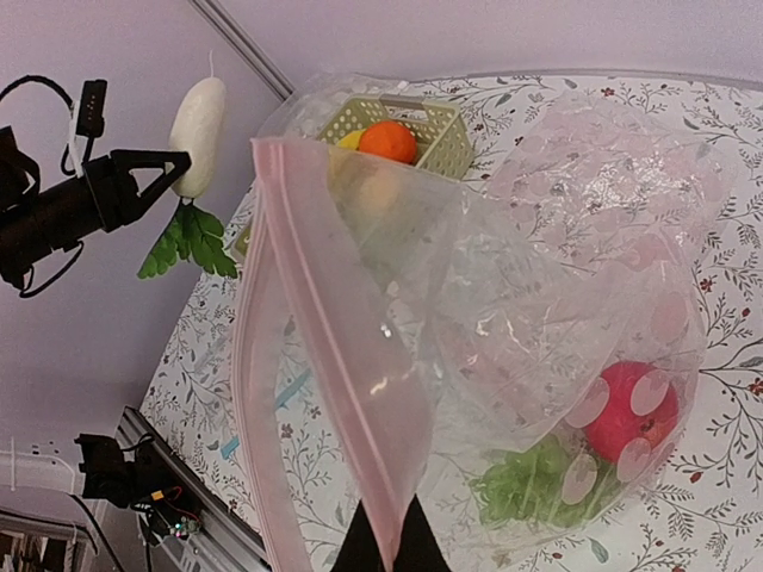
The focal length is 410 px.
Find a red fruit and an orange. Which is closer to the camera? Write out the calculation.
Red fruit: at (618, 426), depth ≈ 24.7 cm
Orange: at (388, 140), depth ≈ 49.3 cm
Comparison: 24.7 < 49.3
Closer: red fruit
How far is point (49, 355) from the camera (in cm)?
51.8
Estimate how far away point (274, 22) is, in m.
0.635
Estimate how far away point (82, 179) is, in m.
0.282
